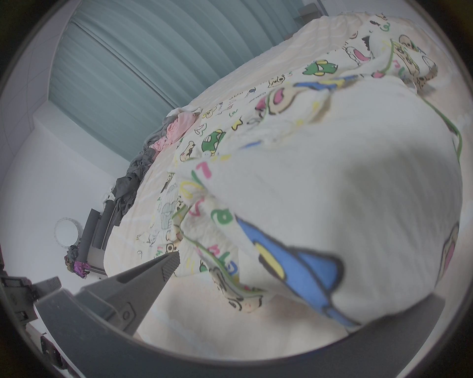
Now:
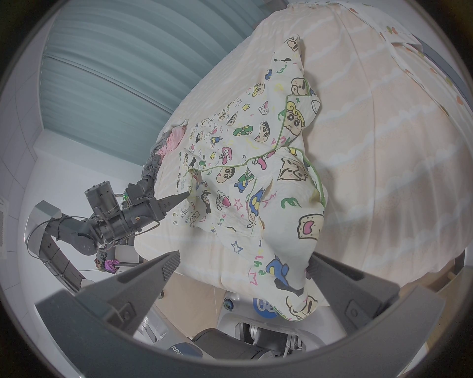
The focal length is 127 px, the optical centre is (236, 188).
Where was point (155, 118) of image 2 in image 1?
[161, 115]
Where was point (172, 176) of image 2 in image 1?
[161, 179]
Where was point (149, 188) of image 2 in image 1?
[131, 190]
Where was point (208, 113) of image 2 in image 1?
[242, 93]
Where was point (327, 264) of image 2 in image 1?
on the gripper
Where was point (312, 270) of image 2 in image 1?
on the gripper
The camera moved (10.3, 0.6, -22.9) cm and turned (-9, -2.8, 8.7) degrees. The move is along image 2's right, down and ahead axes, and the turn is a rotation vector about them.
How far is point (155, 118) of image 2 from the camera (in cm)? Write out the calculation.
In image 1: (161, 115)
Lens distortion: too large to triangulate
Depth ≈ 147.7 cm
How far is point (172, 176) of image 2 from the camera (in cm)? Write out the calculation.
In image 1: (161, 179)
Lens distortion: too large to triangulate
Depth ≈ 56.6 cm
